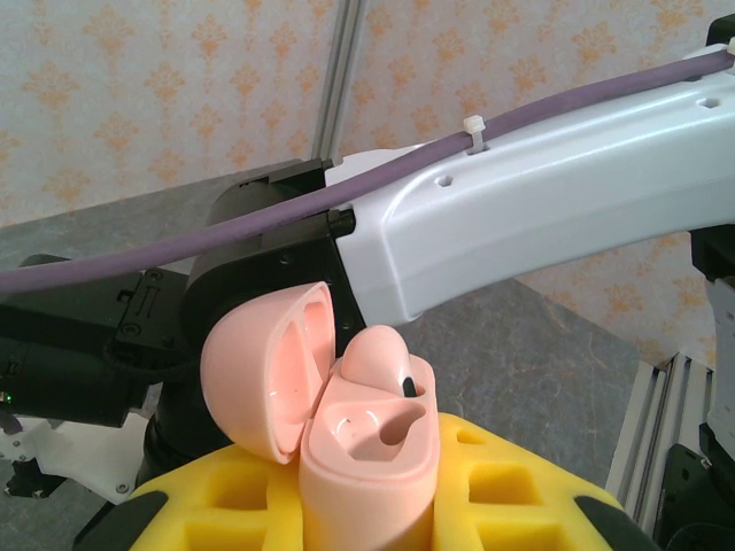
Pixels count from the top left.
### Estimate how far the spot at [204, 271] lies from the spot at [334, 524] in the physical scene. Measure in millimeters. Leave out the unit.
111

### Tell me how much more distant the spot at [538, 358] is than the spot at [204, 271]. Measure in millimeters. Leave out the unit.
435

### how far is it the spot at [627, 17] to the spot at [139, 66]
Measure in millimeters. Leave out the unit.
639

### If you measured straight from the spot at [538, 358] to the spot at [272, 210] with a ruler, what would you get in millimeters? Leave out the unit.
522

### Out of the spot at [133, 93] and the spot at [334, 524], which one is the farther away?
spot at [133, 93]

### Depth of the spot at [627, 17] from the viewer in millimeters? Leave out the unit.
582

